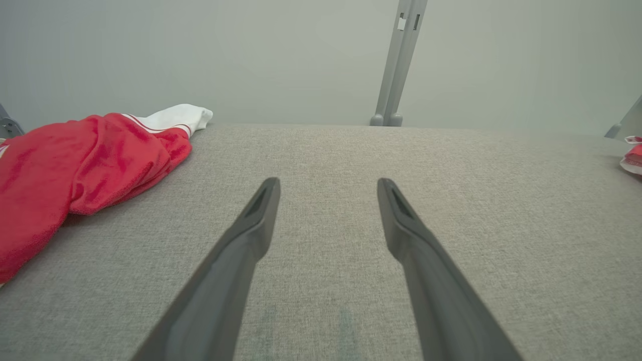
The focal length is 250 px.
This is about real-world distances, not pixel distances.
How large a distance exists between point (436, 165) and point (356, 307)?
0.617 feet

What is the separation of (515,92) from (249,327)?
83.0cm

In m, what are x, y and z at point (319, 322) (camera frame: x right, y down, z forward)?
(-0.001, 0.090, 0.149)

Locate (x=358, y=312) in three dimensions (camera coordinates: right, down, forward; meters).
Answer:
(0.023, 0.088, 0.155)

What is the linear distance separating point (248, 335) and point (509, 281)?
18.7 cm

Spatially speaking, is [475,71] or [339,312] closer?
[339,312]

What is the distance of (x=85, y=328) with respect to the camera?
0.13 m

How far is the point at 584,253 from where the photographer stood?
20.2 cm

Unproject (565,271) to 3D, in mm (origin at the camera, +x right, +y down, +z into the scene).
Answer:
(195, 78, 188)

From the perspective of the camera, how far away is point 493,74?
24.26 inches

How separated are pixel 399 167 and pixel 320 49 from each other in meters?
0.41

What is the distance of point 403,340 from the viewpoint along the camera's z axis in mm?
146

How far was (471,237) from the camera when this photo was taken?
0.20m

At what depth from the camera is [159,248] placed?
17.6cm

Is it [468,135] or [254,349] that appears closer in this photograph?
[254,349]

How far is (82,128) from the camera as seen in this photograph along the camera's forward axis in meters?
0.21

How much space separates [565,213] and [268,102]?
1.888 feet

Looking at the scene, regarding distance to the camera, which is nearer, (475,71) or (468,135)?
(468,135)

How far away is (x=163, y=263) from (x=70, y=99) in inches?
23.79

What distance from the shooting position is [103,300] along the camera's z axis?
14.6 centimetres

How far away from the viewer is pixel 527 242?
0.21 metres

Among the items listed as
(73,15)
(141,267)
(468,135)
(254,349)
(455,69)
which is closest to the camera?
(254,349)

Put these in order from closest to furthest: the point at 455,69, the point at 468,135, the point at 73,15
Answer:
the point at 468,135
the point at 73,15
the point at 455,69
